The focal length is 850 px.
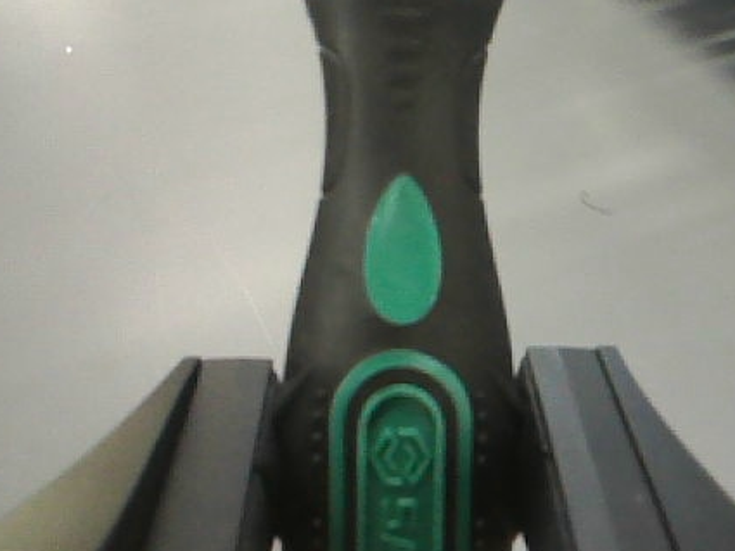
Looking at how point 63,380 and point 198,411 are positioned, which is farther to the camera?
point 63,380

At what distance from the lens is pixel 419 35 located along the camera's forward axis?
0.107m

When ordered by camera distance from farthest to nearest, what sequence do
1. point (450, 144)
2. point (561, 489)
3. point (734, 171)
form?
point (734, 171)
point (450, 144)
point (561, 489)

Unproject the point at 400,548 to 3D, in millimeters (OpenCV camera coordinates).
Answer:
(4, 32, 105)

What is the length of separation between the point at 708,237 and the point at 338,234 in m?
1.666

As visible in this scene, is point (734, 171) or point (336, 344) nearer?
point (336, 344)

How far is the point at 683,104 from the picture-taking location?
190.2cm

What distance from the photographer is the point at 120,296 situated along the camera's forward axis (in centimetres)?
158.3

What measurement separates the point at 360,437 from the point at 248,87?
1958mm

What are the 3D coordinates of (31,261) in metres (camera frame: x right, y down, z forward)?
(-0.630, -0.028, 1.646)

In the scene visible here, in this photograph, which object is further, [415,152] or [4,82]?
[4,82]

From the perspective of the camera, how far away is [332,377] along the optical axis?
10.4 centimetres

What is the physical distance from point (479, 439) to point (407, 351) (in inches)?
0.54

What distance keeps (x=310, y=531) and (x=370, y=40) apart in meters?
0.061

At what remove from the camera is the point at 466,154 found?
0.370 feet

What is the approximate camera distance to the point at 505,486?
0.107 meters

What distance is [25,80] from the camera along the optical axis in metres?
2.026

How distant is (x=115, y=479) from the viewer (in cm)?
9.1

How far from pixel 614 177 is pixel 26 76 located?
138.1cm

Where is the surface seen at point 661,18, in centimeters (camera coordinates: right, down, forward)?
(75.9, -66.4, 213.7)

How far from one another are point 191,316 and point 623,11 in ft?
4.542

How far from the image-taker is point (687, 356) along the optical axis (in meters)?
1.456

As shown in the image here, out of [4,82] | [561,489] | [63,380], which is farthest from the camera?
[4,82]
